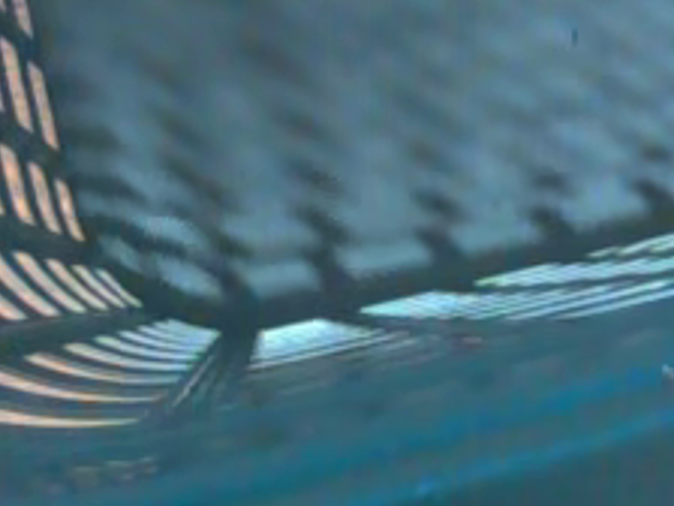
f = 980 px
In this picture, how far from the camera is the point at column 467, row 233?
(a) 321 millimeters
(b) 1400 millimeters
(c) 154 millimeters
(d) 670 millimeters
(a) 321 millimeters

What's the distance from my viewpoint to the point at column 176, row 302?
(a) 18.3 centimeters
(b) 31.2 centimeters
(b) 31.2 centimeters

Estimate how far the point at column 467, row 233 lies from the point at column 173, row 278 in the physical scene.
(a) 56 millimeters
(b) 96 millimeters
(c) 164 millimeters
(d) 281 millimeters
(b) 96 millimeters

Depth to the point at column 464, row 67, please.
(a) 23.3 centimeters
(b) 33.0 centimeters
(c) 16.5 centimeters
(b) 33.0 centimeters

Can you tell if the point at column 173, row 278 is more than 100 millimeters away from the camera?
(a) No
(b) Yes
(b) Yes

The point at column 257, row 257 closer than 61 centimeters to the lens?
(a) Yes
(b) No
(a) Yes

